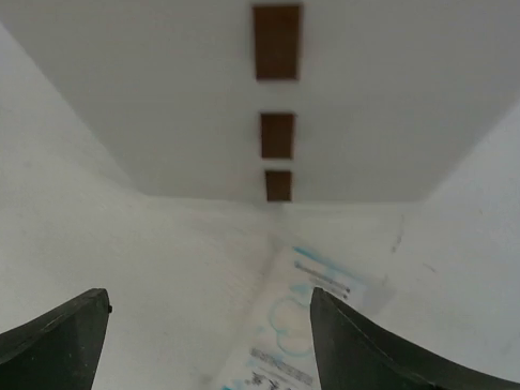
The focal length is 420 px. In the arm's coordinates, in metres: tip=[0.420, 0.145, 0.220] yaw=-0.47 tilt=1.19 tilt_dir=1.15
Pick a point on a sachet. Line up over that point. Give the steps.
Sachet: at (285, 355)
Spot straight below the gripper: (246, 346)
Error right in the picture: about 0.030 m
Error up in the picture: about -0.007 m
Picture right, in the arm's axes = (cos(yaw), sin(yaw)) = (cos(-0.47), sin(-0.47)) = (0.892, -0.453)
Picture up, in the arm's axes = (-sin(yaw), cos(yaw)) = (0.453, 0.892)
Move = error right * picture right + error up * picture up = 0.030 * (0.892, -0.453) + (-0.007) * (0.453, 0.892) = (0.024, -0.020) m
New position = tip + move = (0.420, 0.145) + (0.024, -0.020) = (0.444, 0.125) m
Distance to move = sqrt(0.024^2 + (-0.020)^2) = 0.031 m
Lined up before the move (within 0.02 m)? 0.031 >= 0.02, so no
